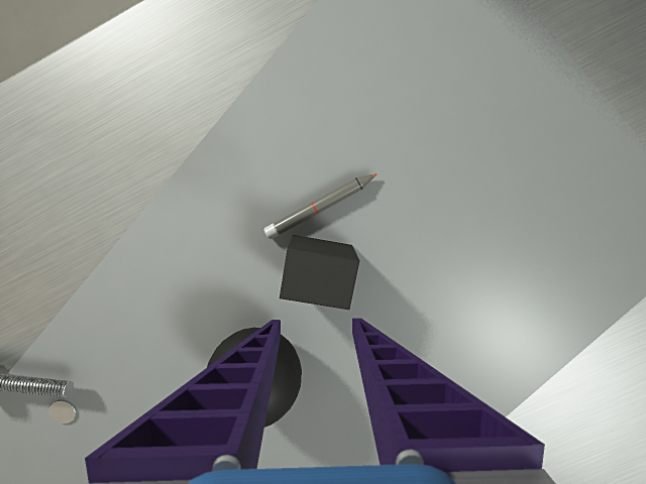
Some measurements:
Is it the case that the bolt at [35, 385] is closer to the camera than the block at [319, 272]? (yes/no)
no

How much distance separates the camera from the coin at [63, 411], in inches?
10.8

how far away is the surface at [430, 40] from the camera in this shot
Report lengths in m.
0.226

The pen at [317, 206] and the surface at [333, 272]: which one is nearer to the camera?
surface at [333, 272]

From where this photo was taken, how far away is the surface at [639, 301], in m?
0.266

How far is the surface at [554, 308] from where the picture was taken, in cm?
26.5

